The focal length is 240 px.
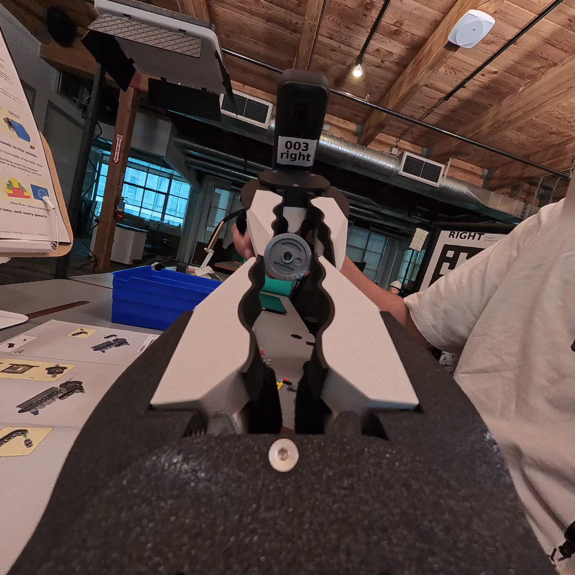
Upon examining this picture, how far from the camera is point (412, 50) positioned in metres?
2.60

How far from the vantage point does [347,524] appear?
4.1 cm

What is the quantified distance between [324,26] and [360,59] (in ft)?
1.61

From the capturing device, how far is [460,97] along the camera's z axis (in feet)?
9.87

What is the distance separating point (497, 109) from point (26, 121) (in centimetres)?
440.1

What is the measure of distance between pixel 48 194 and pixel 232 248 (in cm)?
401.3

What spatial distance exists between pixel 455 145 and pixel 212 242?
3.98m

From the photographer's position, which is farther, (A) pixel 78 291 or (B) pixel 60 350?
(A) pixel 78 291

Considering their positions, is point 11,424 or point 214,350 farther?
point 11,424

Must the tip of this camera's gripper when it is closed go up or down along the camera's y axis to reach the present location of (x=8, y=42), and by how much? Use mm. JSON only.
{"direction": "up", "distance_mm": 3206}

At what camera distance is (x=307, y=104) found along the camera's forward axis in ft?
0.69

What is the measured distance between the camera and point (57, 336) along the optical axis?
378 millimetres

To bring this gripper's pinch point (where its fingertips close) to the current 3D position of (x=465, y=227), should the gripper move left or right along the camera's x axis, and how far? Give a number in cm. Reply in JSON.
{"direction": "right", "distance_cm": 52.9}

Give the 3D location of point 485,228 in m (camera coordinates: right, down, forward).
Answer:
(0.554, -0.167, 0.676)

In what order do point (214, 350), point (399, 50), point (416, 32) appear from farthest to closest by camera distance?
1. point (399, 50)
2. point (416, 32)
3. point (214, 350)

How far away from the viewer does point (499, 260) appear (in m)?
0.38

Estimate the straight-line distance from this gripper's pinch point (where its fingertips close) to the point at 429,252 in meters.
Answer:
0.80

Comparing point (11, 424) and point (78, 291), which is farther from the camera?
point (78, 291)

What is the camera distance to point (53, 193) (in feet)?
1.41

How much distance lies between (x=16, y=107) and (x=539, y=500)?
86.8 cm

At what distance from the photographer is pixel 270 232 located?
0.17 m

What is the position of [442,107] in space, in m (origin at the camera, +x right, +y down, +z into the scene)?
(2.090, -2.416, 3.246)

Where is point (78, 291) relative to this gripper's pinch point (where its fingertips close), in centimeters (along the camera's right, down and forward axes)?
(-53.8, 2.4, 46.9)

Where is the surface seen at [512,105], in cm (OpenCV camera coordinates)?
(260.2, -209.7, 278.6)

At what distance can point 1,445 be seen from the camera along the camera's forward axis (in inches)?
7.29

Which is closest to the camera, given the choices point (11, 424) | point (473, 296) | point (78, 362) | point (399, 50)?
point (11, 424)

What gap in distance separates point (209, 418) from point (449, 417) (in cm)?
6.1
